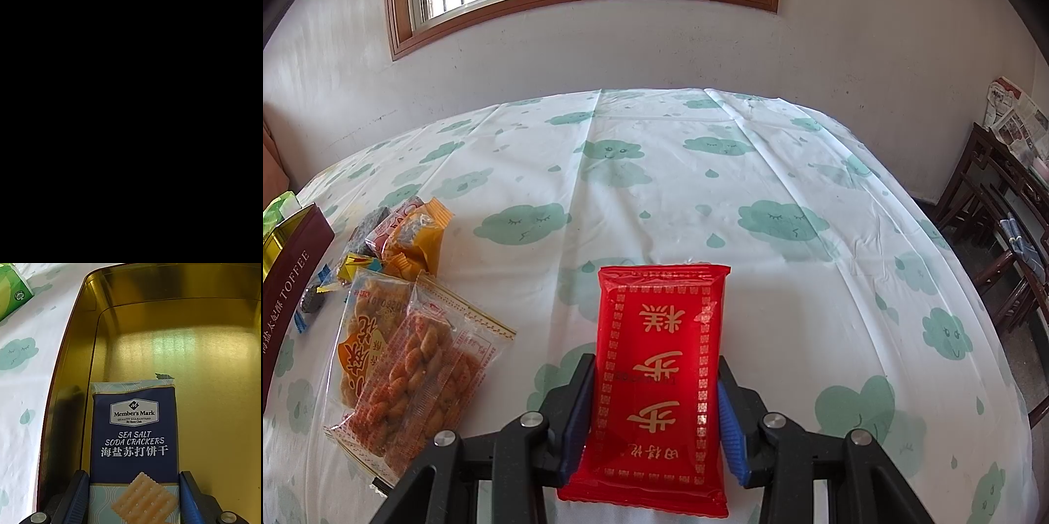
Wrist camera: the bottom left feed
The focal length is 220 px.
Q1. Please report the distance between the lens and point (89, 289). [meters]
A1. About 0.169 m

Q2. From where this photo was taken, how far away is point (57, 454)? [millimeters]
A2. About 107 mm

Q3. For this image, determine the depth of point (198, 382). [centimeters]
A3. About 15.5 cm

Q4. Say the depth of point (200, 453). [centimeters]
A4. About 13.0 cm

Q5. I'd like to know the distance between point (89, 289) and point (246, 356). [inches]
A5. About 5.5 in

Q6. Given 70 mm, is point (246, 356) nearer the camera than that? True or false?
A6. False

